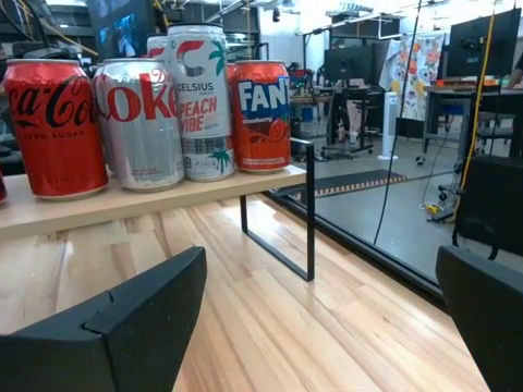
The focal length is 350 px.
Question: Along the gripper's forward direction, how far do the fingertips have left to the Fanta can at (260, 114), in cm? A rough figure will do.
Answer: 29 cm forward.

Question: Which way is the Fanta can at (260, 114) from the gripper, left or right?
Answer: I'm going with left.

